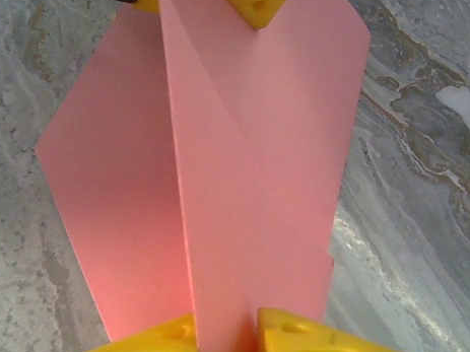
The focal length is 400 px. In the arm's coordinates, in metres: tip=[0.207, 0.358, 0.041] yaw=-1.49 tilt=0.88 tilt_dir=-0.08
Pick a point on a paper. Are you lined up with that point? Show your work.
Paper: at (193, 173)
Going straight down, the gripper lands at: (234, 329)
Gap right in the image ≈ -0.013 m
Gap up in the image ≈ 0.030 m
Image right, in the arm's axes = (cos(yaw), sin(yaw)) = (cos(-1.49), sin(-1.49)) = (0.081, -0.997)
Image up, in the arm's axes = (-sin(yaw), cos(yaw)) = (0.997, 0.081)
Move = gap right × image right + gap up × image up = -0.013 × (0.081, -0.997) + 0.030 × (0.997, 0.081) = (0.029, 0.015) m
Target = tip + move = (0.207, 0.358) + (0.029, 0.015) = (0.236, 0.373) m
Length of the move = √(0.029² + 0.015²) = 0.033 m
Lined up (within 0.02 m)? 0.033 ≥ 0.02, so no
